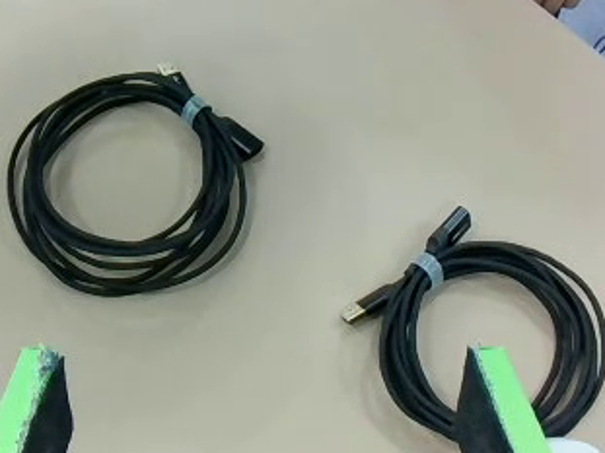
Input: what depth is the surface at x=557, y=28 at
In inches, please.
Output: 20.5 inches
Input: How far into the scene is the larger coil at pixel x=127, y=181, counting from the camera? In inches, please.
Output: 17.6 inches
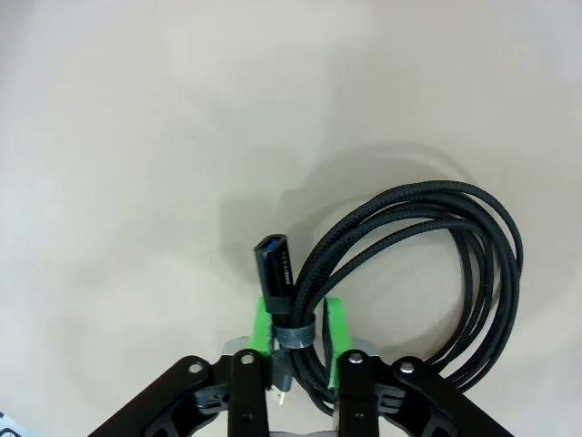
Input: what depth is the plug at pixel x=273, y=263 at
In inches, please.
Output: 4.6 inches
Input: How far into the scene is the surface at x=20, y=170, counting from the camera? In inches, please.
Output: 5.9 inches
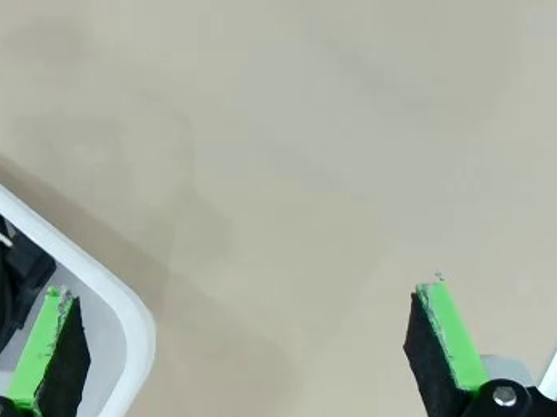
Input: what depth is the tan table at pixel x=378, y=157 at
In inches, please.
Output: 16.2 inches
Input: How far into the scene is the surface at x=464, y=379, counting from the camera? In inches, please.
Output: 4.1 inches
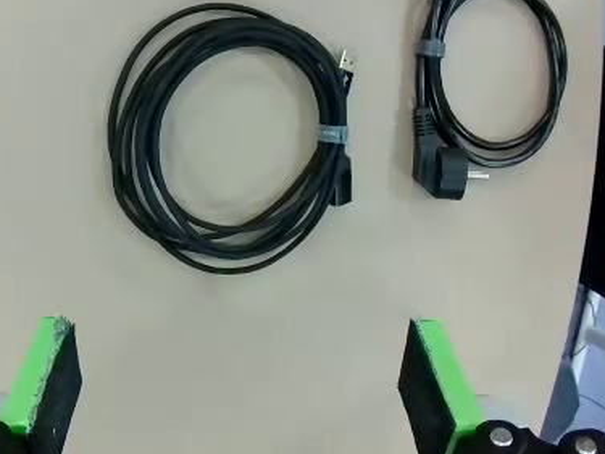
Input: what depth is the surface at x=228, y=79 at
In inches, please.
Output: 13.6 inches
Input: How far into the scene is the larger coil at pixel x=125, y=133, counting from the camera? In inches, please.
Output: 12.7 inches
